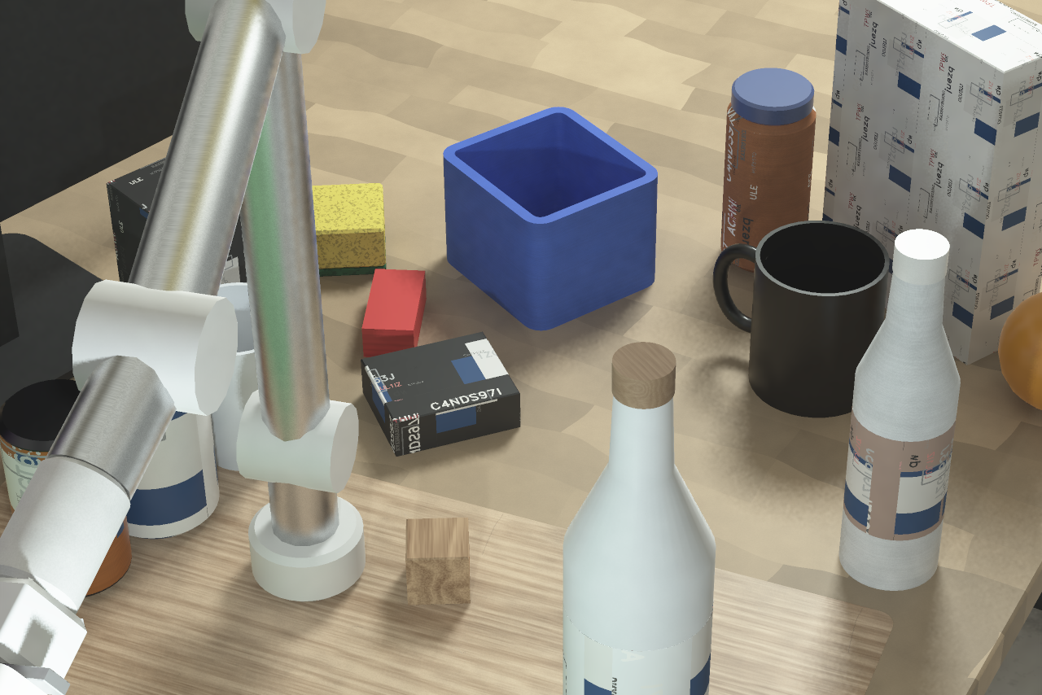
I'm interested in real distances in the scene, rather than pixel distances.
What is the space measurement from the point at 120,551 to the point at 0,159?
31.2 cm

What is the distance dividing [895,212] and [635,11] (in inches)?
18.36

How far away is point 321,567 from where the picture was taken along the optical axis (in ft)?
4.631

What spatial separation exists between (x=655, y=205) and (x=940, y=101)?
0.221 metres

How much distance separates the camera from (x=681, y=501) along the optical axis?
115.7 cm

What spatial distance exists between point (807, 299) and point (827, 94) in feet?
1.396

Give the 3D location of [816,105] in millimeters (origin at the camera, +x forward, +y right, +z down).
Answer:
(1884, 234, -191)

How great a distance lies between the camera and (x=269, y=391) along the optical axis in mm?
1352

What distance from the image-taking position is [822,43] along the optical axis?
1.963 metres

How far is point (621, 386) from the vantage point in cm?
111.5

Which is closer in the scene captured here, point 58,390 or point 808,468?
point 58,390

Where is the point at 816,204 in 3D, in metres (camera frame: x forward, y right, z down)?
(1.770, 0.219, -0.106)

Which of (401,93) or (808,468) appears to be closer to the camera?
(808,468)

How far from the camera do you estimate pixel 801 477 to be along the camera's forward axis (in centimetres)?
151.8

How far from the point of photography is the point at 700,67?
1.934m

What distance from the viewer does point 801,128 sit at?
1629mm

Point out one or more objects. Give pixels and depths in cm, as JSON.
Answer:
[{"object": "cube", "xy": [437, 561], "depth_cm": 140.5}, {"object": "block", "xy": [394, 311], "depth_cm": 162.7}]

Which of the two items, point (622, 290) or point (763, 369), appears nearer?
point (763, 369)
